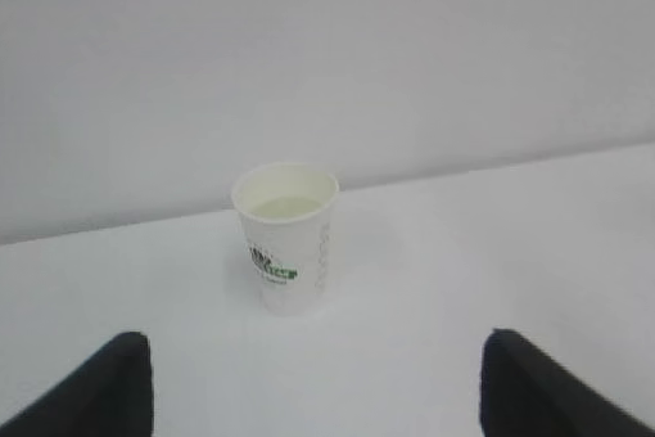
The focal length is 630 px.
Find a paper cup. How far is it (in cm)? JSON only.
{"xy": [285, 237], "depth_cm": 48.3}
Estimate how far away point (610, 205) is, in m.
0.639
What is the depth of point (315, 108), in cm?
66.0
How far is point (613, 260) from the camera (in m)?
0.573
